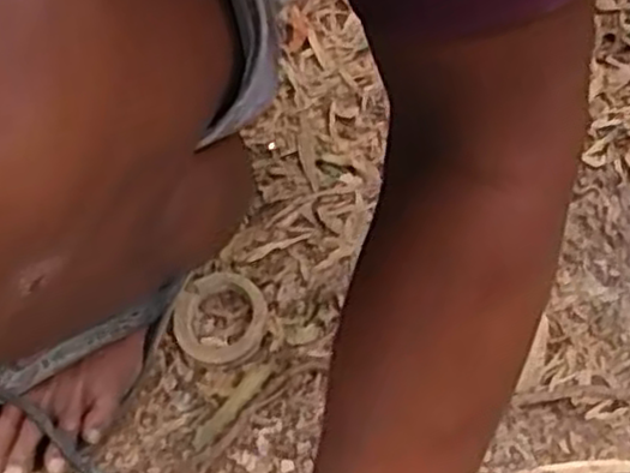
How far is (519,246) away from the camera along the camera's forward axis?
0.972 feet

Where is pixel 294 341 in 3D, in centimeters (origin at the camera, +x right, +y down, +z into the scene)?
(-1.4, 7.3, 61.4)

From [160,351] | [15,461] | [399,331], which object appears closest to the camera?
[399,331]

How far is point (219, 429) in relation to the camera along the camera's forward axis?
0.585 metres

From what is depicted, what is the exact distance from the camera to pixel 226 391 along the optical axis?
60.6cm

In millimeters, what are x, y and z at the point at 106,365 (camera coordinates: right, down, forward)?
(-137, 84, 588)

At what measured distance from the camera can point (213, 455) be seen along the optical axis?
1.918ft

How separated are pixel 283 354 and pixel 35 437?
0.545ft

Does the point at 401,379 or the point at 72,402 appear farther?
the point at 72,402

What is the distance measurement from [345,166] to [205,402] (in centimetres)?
20.7

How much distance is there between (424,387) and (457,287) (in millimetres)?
44

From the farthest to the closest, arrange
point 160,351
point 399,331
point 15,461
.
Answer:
point 160,351 > point 15,461 > point 399,331

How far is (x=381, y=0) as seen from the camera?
0.883ft

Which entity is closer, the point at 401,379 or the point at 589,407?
the point at 401,379

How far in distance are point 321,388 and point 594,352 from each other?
188 millimetres

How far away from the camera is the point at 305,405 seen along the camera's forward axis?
592mm

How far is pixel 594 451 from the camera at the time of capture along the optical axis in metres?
0.559

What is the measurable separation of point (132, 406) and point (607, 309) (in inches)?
13.08

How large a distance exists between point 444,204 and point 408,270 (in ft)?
0.100

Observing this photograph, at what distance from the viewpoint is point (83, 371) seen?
1.907ft

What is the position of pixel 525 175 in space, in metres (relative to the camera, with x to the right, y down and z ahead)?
(0.068, -0.020, 0.278)

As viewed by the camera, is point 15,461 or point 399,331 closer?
point 399,331

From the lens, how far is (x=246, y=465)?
579 mm
